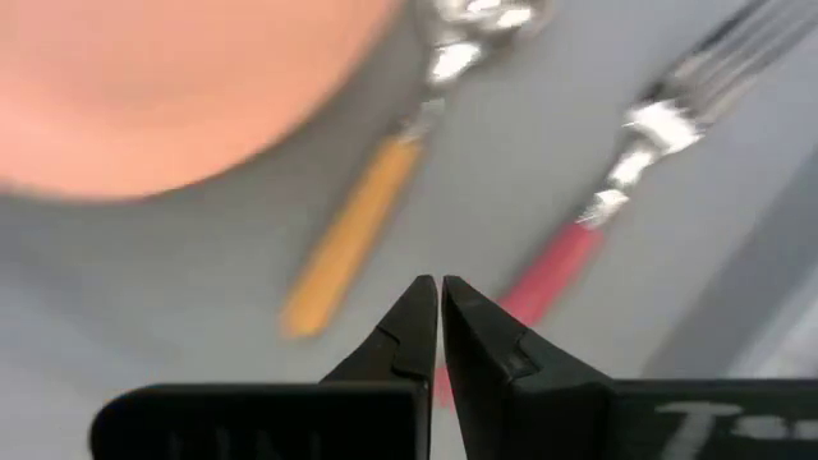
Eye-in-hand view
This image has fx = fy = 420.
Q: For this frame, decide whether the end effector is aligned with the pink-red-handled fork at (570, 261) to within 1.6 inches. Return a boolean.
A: False
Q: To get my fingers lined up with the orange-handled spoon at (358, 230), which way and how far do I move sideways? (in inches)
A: Left by 1.2 inches.
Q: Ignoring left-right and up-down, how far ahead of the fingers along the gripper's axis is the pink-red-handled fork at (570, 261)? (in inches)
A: 2.6 inches.
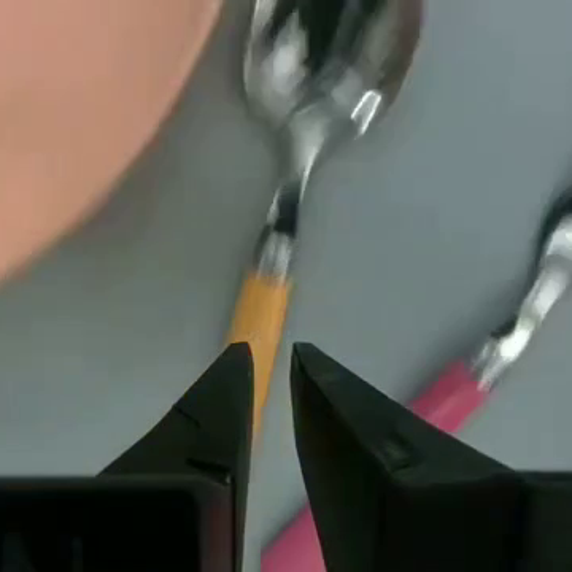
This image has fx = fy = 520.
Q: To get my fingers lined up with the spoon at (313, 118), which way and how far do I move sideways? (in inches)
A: Right by 0.5 inches.
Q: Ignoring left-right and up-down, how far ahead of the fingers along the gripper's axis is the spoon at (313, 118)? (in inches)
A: 2.2 inches.
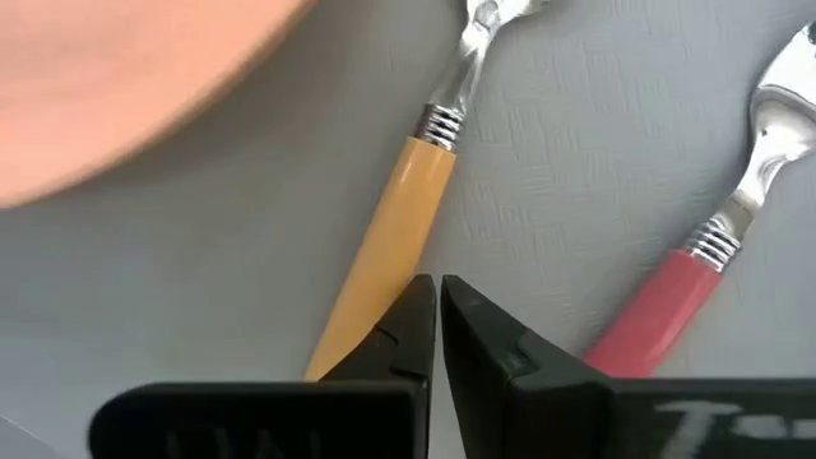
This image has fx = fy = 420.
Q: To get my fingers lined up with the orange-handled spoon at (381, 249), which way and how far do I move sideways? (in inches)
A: Left by 0.7 inches.
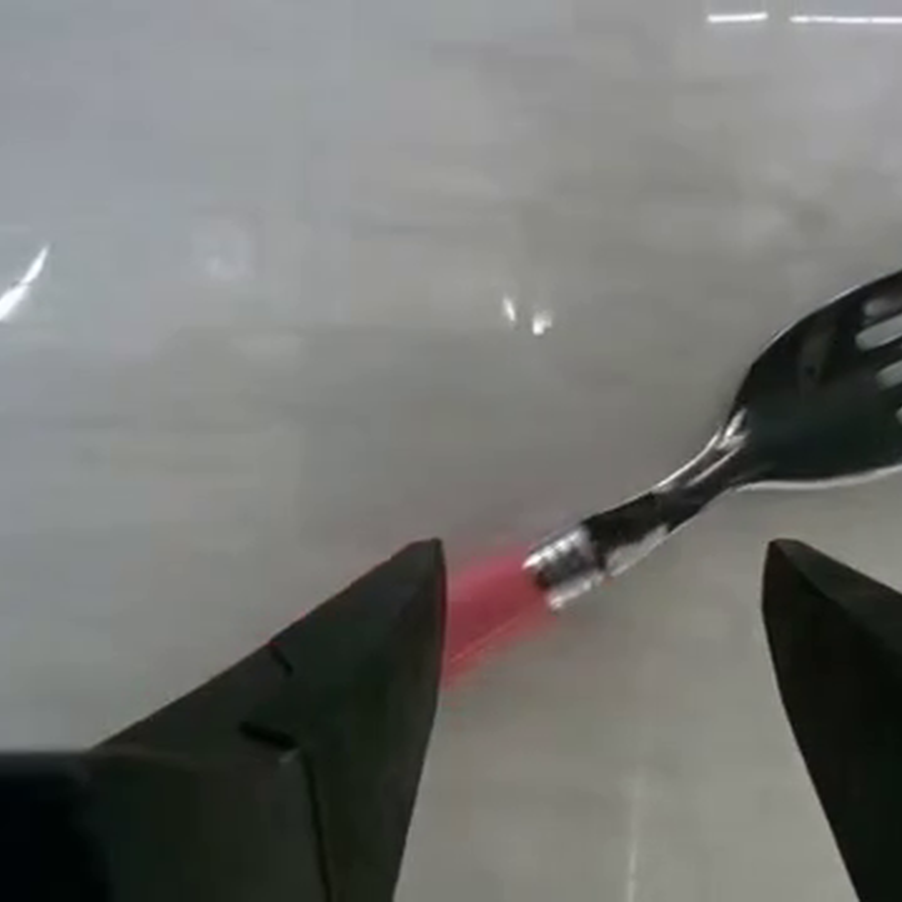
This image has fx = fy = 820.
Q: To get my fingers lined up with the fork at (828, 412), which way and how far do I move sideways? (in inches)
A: Right by 1.3 inches.
